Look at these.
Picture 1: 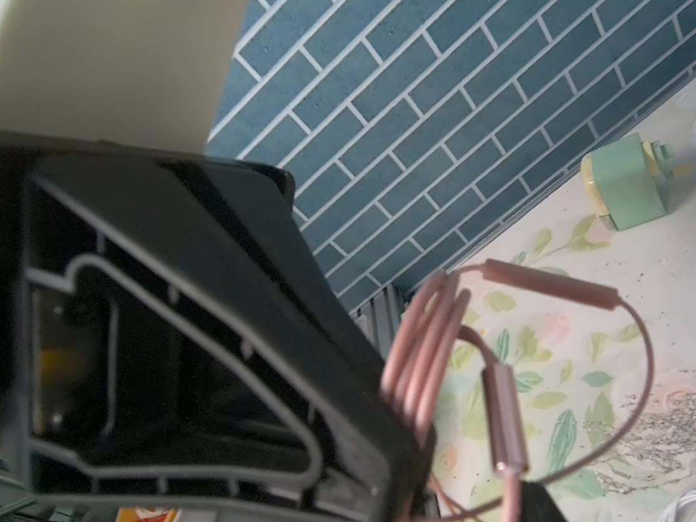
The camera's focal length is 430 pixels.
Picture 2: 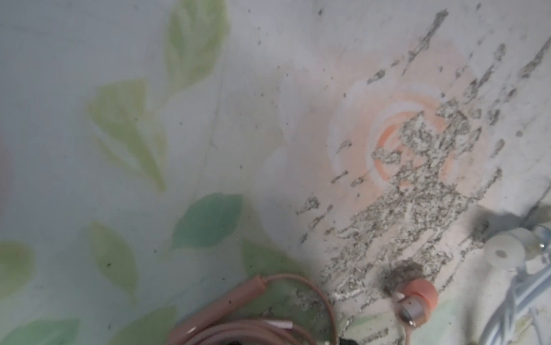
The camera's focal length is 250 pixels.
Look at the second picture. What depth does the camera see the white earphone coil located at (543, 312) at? about 103 mm
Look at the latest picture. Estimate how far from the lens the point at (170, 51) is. about 79 mm
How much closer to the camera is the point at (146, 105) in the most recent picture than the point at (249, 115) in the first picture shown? 491 mm
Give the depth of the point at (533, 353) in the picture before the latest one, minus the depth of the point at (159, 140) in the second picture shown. 354 mm
